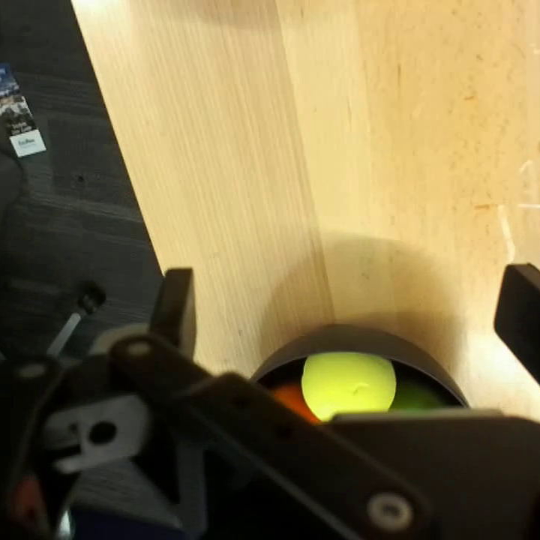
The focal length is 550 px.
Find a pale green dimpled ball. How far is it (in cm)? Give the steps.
Pixel: (347, 377)
Edge pixels: (302, 390), (395, 375)
Span in the image = √((395 − 302)² + (390 − 375)²) = 94 px
Real span ≈ 5.9 cm
Depth = focal length × real span / span in the image = 550 × 5.9 / 94 = 34.5 cm
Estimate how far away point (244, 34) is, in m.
0.326
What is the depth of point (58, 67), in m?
1.267
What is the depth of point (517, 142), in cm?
32.1
